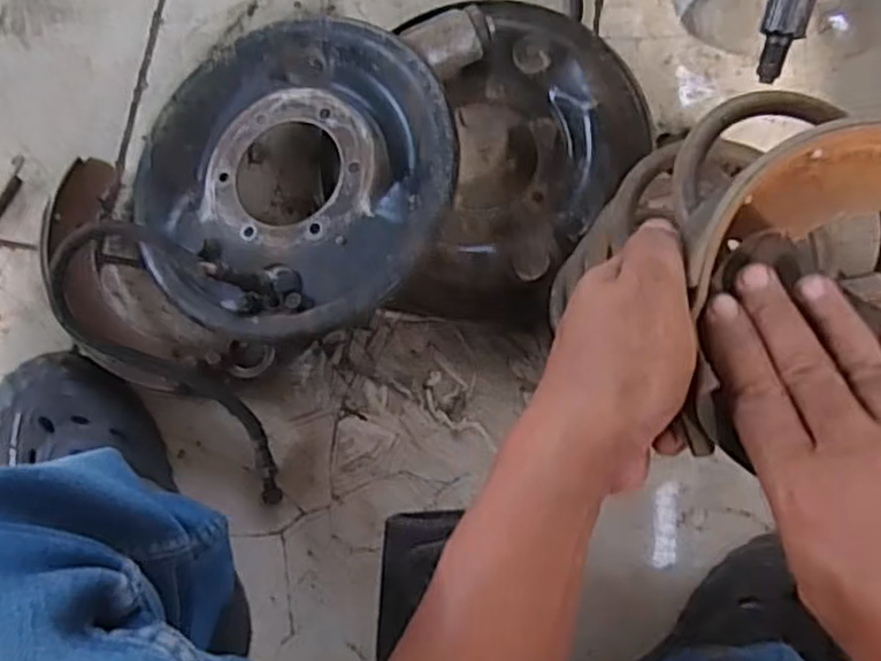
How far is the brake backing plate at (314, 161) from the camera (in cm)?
63.3
